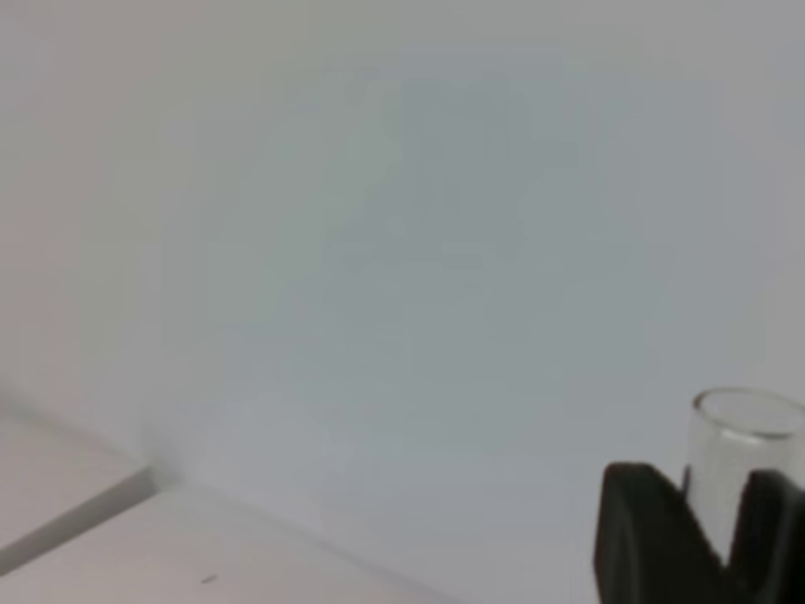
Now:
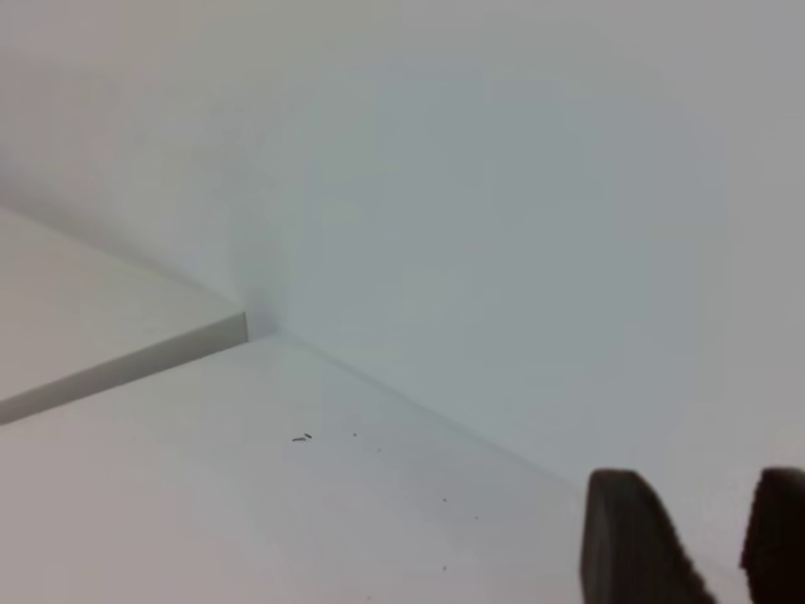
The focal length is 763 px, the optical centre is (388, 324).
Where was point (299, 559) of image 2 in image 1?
out of view
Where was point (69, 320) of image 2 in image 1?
out of view
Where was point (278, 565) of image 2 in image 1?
out of view
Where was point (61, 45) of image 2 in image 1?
out of view
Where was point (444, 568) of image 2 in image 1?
out of view
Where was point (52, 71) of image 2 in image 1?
out of view
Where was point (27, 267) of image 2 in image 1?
out of view
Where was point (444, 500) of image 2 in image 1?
out of view
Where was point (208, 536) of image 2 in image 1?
out of view
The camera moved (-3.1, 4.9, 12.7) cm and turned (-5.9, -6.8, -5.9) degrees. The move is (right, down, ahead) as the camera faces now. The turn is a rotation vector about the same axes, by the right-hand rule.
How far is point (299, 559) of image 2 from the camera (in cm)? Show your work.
Match in image 1: out of view, so can't triangulate
Depth by eye ≈ 35.2 cm
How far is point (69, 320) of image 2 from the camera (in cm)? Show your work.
Match in image 1: out of view, so can't triangulate
Depth by eye ≈ 57.7 cm
